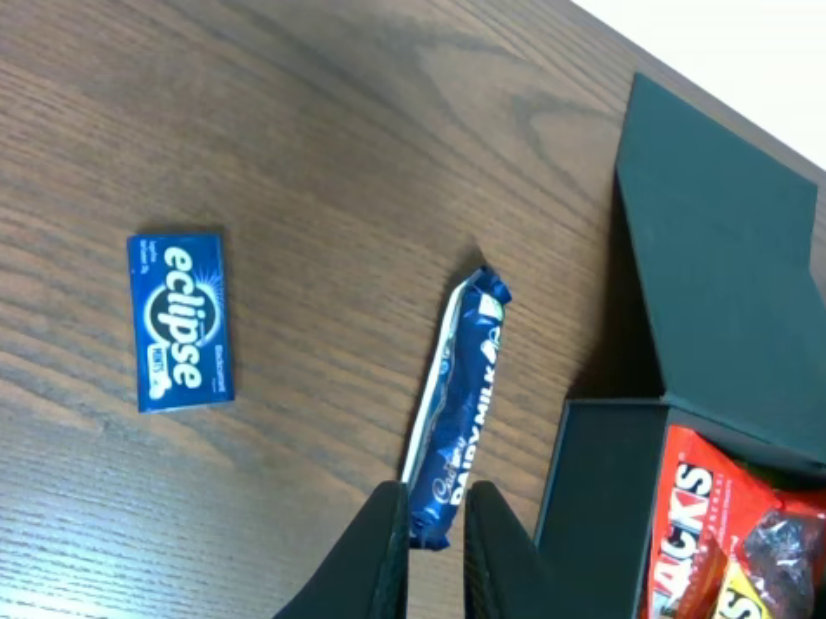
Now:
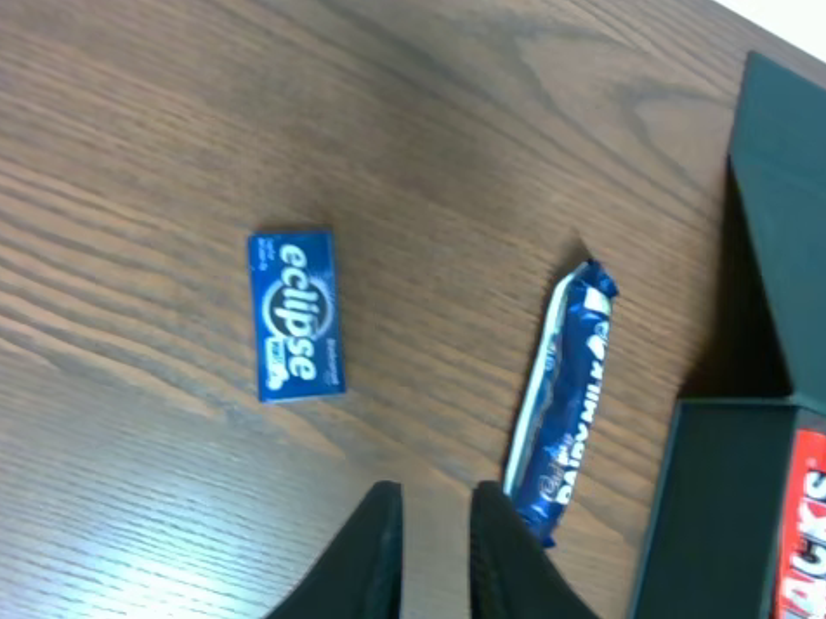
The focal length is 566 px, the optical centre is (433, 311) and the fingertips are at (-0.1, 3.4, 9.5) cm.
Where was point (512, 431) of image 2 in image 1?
[408, 435]
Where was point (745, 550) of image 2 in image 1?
[620, 540]
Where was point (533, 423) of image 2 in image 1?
[427, 427]
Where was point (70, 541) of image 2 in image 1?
out of view
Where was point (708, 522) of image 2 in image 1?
[591, 516]
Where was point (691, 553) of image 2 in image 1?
[575, 546]
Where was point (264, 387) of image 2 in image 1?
[145, 396]
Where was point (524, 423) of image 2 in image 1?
[419, 427]
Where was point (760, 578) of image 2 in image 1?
[632, 565]
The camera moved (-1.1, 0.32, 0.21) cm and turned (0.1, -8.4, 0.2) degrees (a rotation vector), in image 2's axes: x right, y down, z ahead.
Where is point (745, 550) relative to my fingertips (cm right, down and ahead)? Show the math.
Match in image 1: (620, 540)
Lens distortion: small
Corrected for the turn = (620, 540) rotated by (-0.1, 8.4, -0.2) degrees = (719, 555)
Disparity in x = 719 - 745 = -26 px
Pixels from centre = 719 - 433 = 286 px
Depth = (focal length × move right - pixels from centre × move ahead) / disparity = (566 × (-1.1) - 286 × 0.21) / (-26) = (-622.6 - 60.06) / (-26) = -682.66 / (-26) = 26.3 cm
Right of the camera ≈ 14.7 cm
Down from the camera ≈ 11.3 cm
Offset = (right, down, depth) - fingertips = (14.7, 11.3, 26.3) - (-0.1, 3.4, 9.5) = (14.8, 7.9, 16.8) cm
Is that point where the fingertips would close? no
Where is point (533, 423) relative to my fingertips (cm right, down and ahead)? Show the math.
Match in image 1: (427, 427)
Lens distortion: small
Corrected for the turn = (427, 427) rotated by (-0.1, 8.4, -0.2) degrees = (511, 429)
Disparity in x = 511 - 533 = -22 px
Pixels from centre = 511 - 433 = 78 px
Depth = (focal length × move right - pixels from centre × move ahead) / disparity = (566 × (-1.1) - 78 × 0.21) / (-22) = (-622.6 - 16.38) / (-22) = -638.98 / (-22) = 29.0 cm
Right of the camera = (x - centre x) × depth / focal length = (533 - 433) × 29.0 / 566 = 5.1 cm
Down from the camera = (y - centre y) × depth / focal length = (423 - 311) × 29.0 / 566 = 5.7 cm
Offset = (right, down, depth) - fingertips = (5.1, 5.7, 29.0) - (-0.1, 3.4, 9.5) = (5.2, 2.3, 19.5) cm
Is that point where the fingertips would close? no
